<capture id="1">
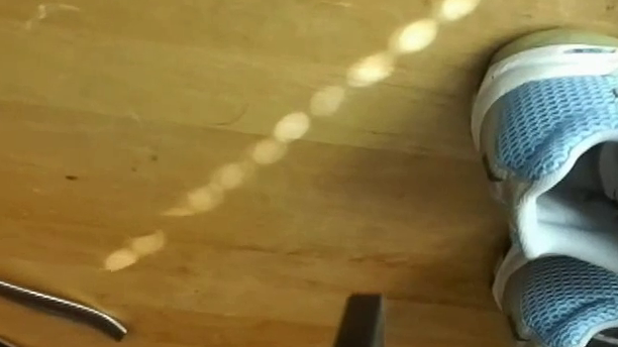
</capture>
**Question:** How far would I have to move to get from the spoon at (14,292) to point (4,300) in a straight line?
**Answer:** ~2.2 centimeters

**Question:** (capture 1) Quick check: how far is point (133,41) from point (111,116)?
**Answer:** ~4.9 centimeters

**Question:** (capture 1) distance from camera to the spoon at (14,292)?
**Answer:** ~51.7 centimeters

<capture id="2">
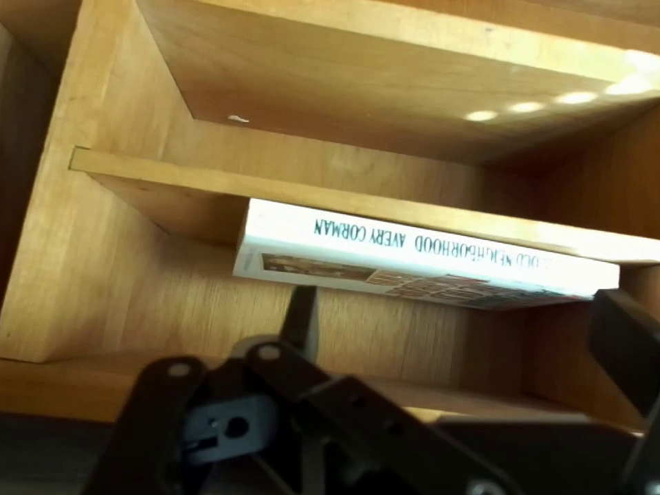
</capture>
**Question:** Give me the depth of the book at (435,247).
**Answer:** ~22.1 centimeters

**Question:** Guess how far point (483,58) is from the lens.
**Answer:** ~23.2 centimeters

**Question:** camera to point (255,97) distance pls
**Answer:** ~31.0 centimeters

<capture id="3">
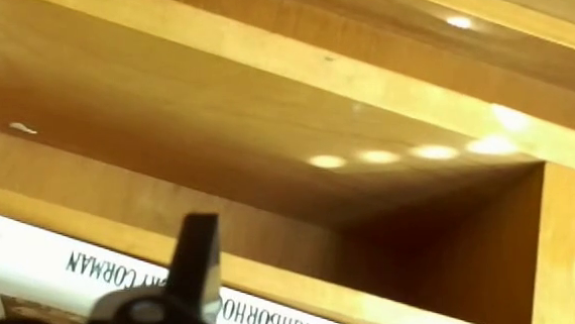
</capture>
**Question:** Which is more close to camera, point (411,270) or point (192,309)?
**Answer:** point (192,309)

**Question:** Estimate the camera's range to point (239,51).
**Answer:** ~28.3 centimeters

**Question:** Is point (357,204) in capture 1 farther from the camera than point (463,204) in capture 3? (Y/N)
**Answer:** Y

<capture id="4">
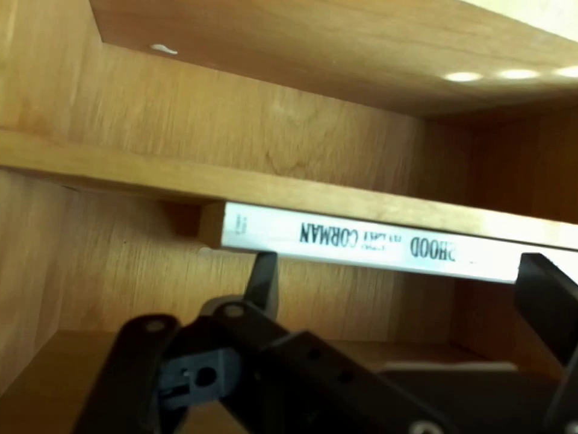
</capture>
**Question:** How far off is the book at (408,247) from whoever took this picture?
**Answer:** ~15.7 centimeters

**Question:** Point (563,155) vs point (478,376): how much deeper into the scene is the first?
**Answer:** ~15.7 centimeters

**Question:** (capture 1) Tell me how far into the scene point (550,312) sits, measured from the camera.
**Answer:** ~36.3 centimeters

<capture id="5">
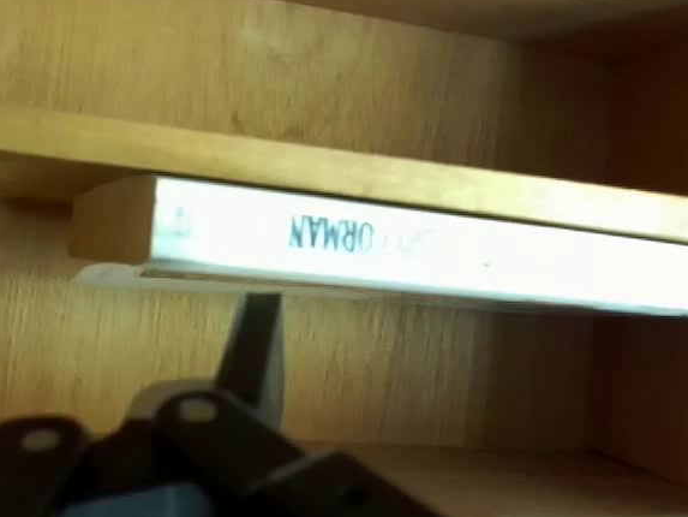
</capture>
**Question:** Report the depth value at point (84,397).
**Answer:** ~30.3 centimeters

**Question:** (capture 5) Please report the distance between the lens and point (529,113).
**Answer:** ~35.1 centimeters

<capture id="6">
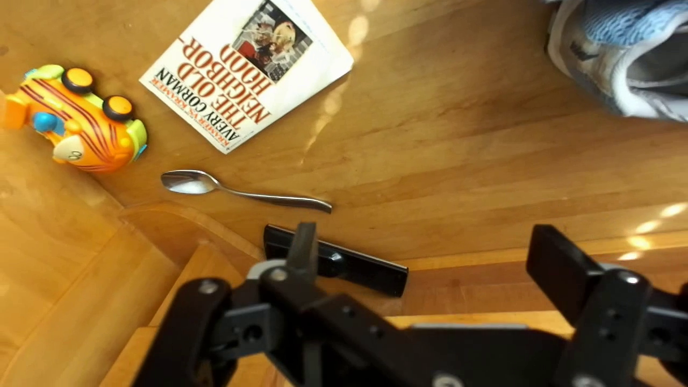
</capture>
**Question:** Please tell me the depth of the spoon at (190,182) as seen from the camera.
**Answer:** ~47.1 centimeters

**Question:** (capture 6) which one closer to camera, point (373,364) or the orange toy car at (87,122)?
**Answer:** point (373,364)

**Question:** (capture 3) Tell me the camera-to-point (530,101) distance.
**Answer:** ~48.7 centimeters

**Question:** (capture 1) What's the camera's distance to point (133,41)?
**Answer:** ~41.4 centimeters

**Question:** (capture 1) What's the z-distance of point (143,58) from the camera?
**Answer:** ~41.8 centimeters

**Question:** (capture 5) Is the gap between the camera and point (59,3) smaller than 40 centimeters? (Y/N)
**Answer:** Y

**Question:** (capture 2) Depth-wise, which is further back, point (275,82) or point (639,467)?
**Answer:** point (275,82)

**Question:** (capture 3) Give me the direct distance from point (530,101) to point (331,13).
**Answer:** ~14.3 centimeters

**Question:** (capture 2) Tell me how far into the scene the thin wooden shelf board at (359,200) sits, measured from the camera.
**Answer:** ~21.7 centimeters

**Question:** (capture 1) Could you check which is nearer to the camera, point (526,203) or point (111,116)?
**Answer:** point (526,203)

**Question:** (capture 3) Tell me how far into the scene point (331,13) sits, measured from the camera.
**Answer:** ~47.3 centimeters

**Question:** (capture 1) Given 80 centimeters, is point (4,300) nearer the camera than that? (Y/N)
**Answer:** Y

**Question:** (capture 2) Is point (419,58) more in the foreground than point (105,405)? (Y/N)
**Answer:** N

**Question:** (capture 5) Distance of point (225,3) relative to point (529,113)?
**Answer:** ~12.7 centimeters

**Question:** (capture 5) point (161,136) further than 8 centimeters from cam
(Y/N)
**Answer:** Y

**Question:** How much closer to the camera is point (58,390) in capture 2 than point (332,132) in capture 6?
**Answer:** 19.7 centimeters

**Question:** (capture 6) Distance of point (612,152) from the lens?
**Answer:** ~34.2 centimeters

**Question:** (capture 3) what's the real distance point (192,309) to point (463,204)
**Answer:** ~24.6 centimeters

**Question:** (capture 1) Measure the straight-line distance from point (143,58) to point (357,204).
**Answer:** ~14.1 centimeters

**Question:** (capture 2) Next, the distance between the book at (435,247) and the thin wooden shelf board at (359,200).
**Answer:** ~4.0 centimeters

